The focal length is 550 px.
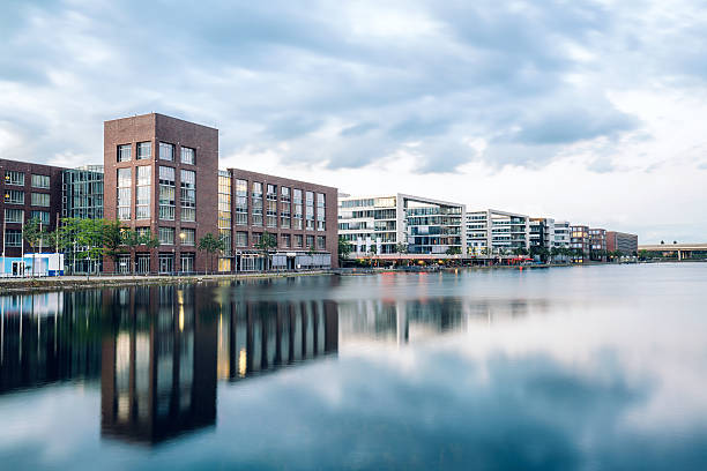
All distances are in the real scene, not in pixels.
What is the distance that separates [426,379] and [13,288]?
60232 mm

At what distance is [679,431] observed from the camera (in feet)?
43.7

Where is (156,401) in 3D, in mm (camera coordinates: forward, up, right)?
(15531, -4640, -5513)

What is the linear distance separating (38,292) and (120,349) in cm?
4724

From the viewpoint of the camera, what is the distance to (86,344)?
81.4 feet

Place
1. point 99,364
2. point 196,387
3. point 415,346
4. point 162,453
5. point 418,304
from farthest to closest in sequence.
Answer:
point 418,304 → point 415,346 → point 99,364 → point 196,387 → point 162,453

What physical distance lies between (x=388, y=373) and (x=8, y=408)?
11359 mm

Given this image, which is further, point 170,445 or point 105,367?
point 105,367

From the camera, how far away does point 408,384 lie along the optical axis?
17594 mm

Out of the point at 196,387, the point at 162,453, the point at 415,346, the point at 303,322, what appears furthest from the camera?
the point at 303,322

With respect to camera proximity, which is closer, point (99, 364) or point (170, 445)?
point (170, 445)

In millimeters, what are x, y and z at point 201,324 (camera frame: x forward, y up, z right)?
(31625, -5102, -8657)

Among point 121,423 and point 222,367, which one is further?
point 222,367

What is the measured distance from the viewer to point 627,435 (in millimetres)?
12875

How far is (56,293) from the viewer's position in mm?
61875

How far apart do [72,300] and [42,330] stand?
23.6 metres

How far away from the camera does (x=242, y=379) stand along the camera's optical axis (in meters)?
18.2

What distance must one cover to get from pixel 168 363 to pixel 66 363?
3820 millimetres

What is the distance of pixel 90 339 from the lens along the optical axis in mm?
26172

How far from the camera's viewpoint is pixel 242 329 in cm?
2942

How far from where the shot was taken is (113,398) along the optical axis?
623 inches

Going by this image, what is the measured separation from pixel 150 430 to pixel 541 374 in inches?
507

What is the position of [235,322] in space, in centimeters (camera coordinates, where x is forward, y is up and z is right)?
(3241, -509, -691)
